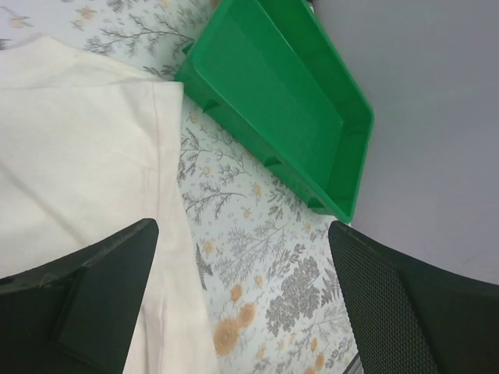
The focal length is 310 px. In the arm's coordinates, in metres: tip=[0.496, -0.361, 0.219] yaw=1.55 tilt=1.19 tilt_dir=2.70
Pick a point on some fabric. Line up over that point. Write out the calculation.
Fabric: at (89, 167)
Spot straight below the gripper: (91, 228)
Error right in the picture ≈ -0.006 m
Error up in the picture ≈ 0.058 m
Picture right, in the arm's axes = (cos(yaw), sin(yaw)) = (cos(1.55), sin(1.55)) = (0.021, 1.000)
Picture up, in the arm's axes = (-sin(yaw), cos(yaw)) = (-1.000, 0.021)
Move = error right × picture right + error up × picture up = -0.006 × (0.021, 1.000) + 0.058 × (-1.000, 0.021) = (-0.058, -0.005) m
Goal = tip + move = (0.496, -0.361) + (-0.058, -0.005) = (0.438, -0.366) m
Distance to move = √((-0.058)² + (-0.005)²) = 0.058 m
Lined up before the move (within 0.02 m)? 0.058 ≥ 0.02, so no
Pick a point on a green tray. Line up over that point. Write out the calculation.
Green tray: at (263, 69)
Spot straight below the gripper: (91, 228)
Error right in the picture ≈ 0.235 m
Error up in the picture ≈ 0.249 m
Picture right, in the arm's axes = (cos(yaw), sin(yaw)) = (cos(1.55), sin(1.55)) = (0.021, 1.000)
Picture up, in the arm's axes = (-sin(yaw), cos(yaw)) = (-1.000, 0.021)
Move = error right × picture right + error up × picture up = 0.235 × (0.021, 1.000) + 0.249 × (-1.000, 0.021) = (-0.244, 0.240) m
Goal = tip + move = (0.496, -0.361) + (-0.244, 0.240) = (0.252, -0.121) m
Distance to move = √((-0.244)² + 0.240²) = 0.342 m
Lined up before the move (within 0.02 m)? 0.342 ≥ 0.02, so no
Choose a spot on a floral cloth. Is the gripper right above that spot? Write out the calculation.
Floral cloth: at (277, 312)
Spot straight below the gripper: (91, 228)
Error right in the picture ≈ 0.281 m
Error up in the picture ≈ -0.124 m
Picture right, in the arm's axes = (cos(yaw), sin(yaw)) = (cos(1.55), sin(1.55)) = (0.021, 1.000)
Picture up, in the arm's axes = (-sin(yaw), cos(yaw)) = (-1.000, 0.021)
Move = error right × picture right + error up × picture up = 0.281 × (0.021, 1.000) + (-0.124) × (-1.000, 0.021) = (0.130, 0.278) m
Goal = tip + move = (0.496, -0.361) + (0.130, 0.278) = (0.626, -0.083) m
Distance to move = √(0.130² + 0.278²) = 0.307 m
Lined up (within 0.02 m)? 0.307 ≥ 0.02, so no
